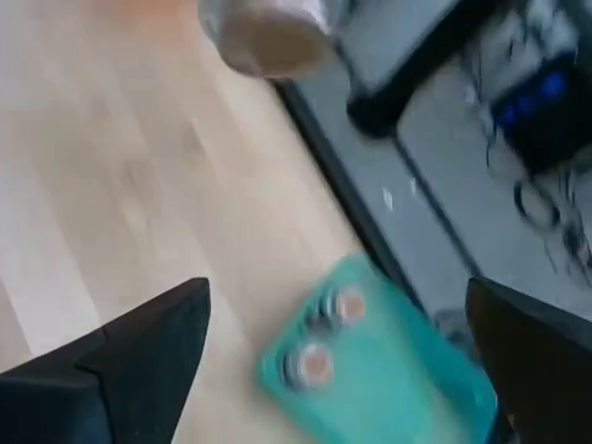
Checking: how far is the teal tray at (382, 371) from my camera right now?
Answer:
I'd estimate 379 millimeters.
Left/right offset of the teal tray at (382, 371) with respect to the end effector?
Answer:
Maybe 71 millimeters right.
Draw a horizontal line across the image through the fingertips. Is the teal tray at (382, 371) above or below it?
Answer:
The teal tray at (382, 371) appears below the fingertips in the image.
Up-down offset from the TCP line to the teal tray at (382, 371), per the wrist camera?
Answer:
Target offset 210 millimeters down.
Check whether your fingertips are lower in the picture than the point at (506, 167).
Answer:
Yes.
